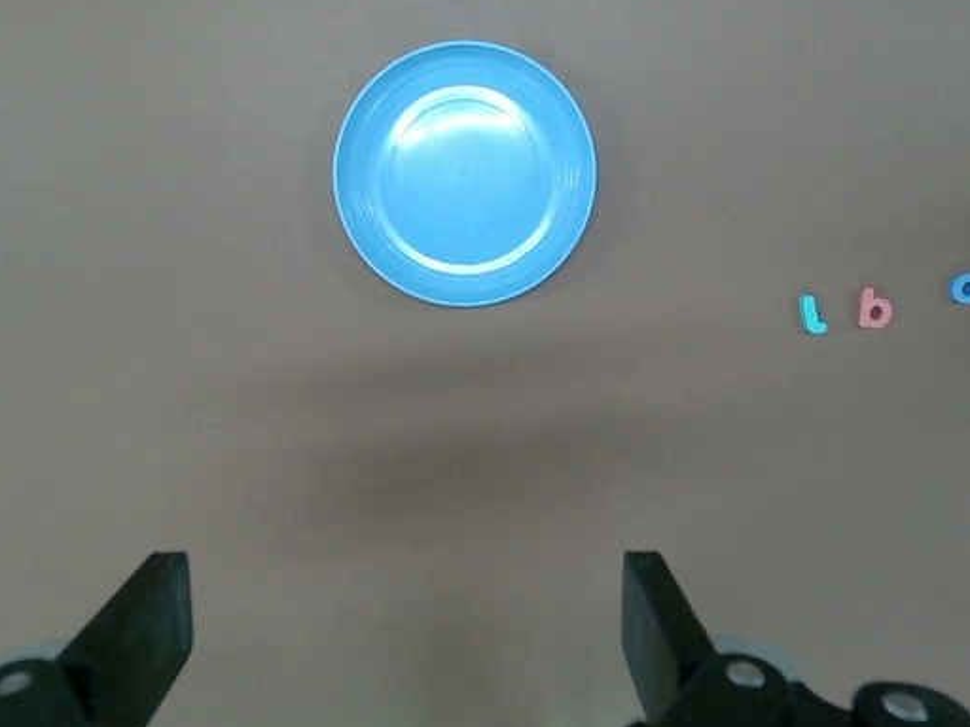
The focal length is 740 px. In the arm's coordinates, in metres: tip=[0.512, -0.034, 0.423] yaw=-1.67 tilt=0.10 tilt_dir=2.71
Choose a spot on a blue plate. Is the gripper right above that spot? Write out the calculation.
Blue plate: at (463, 150)
Going straight down, the gripper lands at: (458, 274)
Error right in the image: about 0.006 m
Error up in the image: about 0.095 m
Image right, in the arm's axes = (cos(yaw), sin(yaw)) = (cos(-1.67), sin(-1.67)) = (-0.099, -0.995)
Image up, in the arm's axes = (-sin(yaw), cos(yaw)) = (0.995, -0.099)
Move = error right * image right + error up * image up = 0.006 * (-0.099, -0.995) + 0.095 * (0.995, -0.099) = (0.094, -0.015) m
New position = tip + move = (0.512, -0.034) + (0.094, -0.015) = (0.606, -0.049) m
Length of the move = sqrt(0.094^2 + (-0.015)^2) = 0.095 m
Lined up (within 0.02 m)? 0.095 >= 0.02, so no
